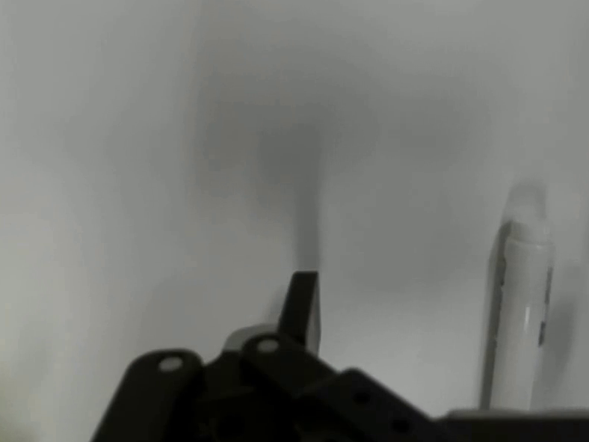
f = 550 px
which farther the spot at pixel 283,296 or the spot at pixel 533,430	the spot at pixel 283,296
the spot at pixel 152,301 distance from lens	18 centimeters
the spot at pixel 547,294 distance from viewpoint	16 centimeters
